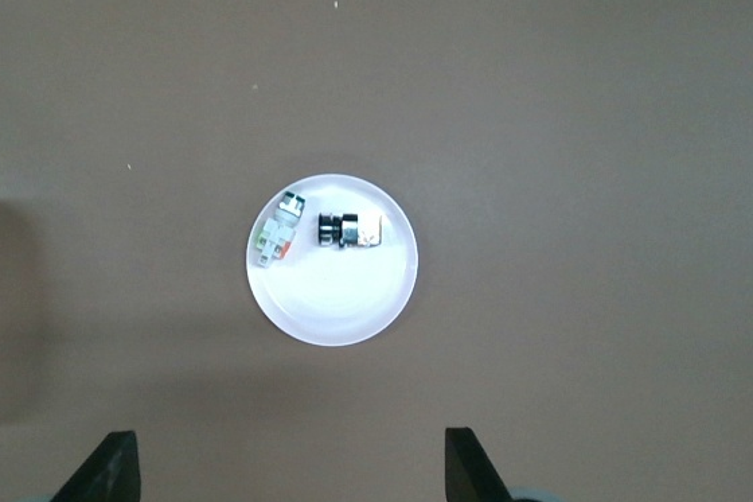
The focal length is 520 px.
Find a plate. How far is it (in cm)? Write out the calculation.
Location: (332, 295)
Edges: (332, 174), (332, 346)
Size in the image = 346 - 174 = 172 px
True size ≈ 18.6 cm
Distance = focal length × true size / size in the image = 520 × 18.6 / 172 = 56.2 cm
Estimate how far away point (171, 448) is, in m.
0.58
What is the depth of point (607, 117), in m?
0.57
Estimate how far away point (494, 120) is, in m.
0.57
